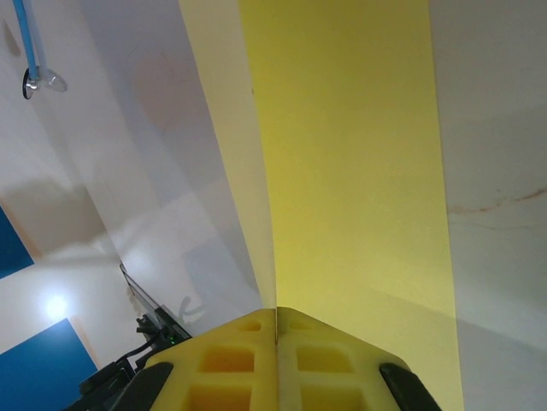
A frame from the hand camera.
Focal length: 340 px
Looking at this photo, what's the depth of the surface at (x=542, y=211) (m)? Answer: 0.069 m.
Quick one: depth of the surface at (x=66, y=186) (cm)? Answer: 60.9 cm.
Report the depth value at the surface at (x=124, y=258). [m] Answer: 0.601 m.
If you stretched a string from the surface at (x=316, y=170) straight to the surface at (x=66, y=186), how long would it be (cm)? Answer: 63.4 cm.
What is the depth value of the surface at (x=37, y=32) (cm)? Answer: 36.7 cm.
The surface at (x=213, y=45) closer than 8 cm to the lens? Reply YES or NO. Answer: NO.
